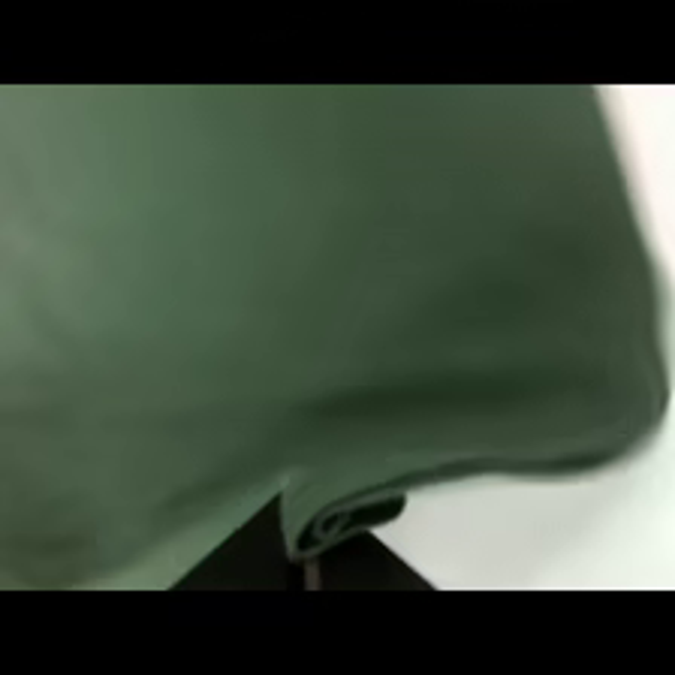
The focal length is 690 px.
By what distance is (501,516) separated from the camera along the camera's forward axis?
24.4 centimetres

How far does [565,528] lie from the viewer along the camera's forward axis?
22.8 centimetres

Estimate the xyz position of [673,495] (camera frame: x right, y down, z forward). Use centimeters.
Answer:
(11.1, 3.5, 20.3)

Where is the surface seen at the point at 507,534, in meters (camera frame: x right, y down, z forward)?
(0.076, 0.056, 0.243)

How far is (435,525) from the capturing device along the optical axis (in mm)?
264

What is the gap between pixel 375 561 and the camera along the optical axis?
142 millimetres

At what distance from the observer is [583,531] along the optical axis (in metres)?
0.224

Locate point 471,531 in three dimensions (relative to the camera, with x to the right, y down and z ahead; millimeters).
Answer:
(65, 58, 253)

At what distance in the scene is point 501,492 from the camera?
242mm

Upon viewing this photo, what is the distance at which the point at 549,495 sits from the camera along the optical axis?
0.230m

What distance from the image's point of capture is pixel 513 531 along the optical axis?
0.793 ft

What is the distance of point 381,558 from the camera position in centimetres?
14.4
